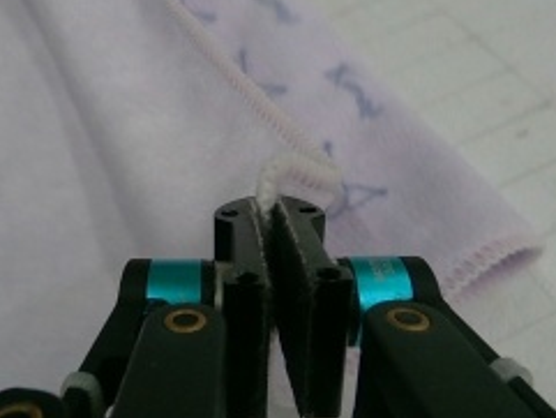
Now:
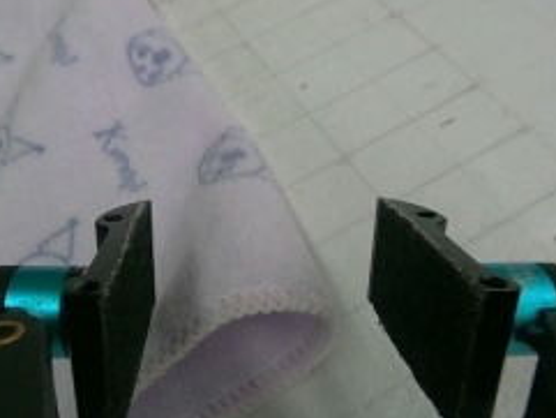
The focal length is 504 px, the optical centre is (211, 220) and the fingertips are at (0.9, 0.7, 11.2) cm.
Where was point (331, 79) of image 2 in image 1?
[416, 90]
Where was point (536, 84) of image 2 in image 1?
out of view
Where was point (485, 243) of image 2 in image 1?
out of view
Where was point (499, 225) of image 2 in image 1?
out of view
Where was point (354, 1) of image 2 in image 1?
[436, 23]
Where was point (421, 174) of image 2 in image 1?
[498, 177]
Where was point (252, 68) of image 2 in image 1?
[358, 74]
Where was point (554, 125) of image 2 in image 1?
out of view
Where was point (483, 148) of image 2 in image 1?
[555, 158]
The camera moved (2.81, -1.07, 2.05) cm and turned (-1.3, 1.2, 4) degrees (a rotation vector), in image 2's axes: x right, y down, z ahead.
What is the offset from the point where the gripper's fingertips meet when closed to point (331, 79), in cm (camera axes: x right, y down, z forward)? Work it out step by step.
Match in image 1: (416, 90)
Lens distortion: small
Corrected for the turn = (416, 90) rotated by (1.3, -1.2, -4) degrees = (395, 65)
Shift in x = 395 - 331 = 64 px
Pixels from centre = 395 - 211 = 184 px
Depth = (focal length · move right - pixels from centre · move ahead) / shift = (504 · 2.81 - 184 · 2.05) / 64 = (1416.24 - 377.2) / 64 = 1039.04 / 64 = 16.2 cm
Right of the camera = (x - centre x) · depth / focal length = (331 - 211) · 16.2 / 504 = 3.9 cm
Down from the camera = (y - centre y) · depth / focal length = (79 - 220) · 16.2 / 504 = -4.5 cm
Offset = (right, down, depth) - fingertips = (3.9, -4.5, 16.2) - (0.9, 0.7, 11.2) = (3.0, -5.2, 5.0) cm
If I closed now, would that point be between the fingertips? no
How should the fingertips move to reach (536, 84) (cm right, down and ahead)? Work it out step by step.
Match in image 1: out of view, so can't triangulate
Estimated depth ≈ 14.6 cm
Right of the camera = (x - centre x) · depth / focal length = (536 - 211) · 14.6 / 504 = 9.4 cm
Down from the camera = (y - centre y) · depth / focal length = (84 - 220) · 14.6 / 504 = -3.9 cm
Offset = (right, down, depth) - fingertips = (9.4, -3.9, 14.6) - (0.9, 0.7, 11.2) = (8.5, -4.6, 3.4) cm
If I closed now, would that point be between the fingertips? no
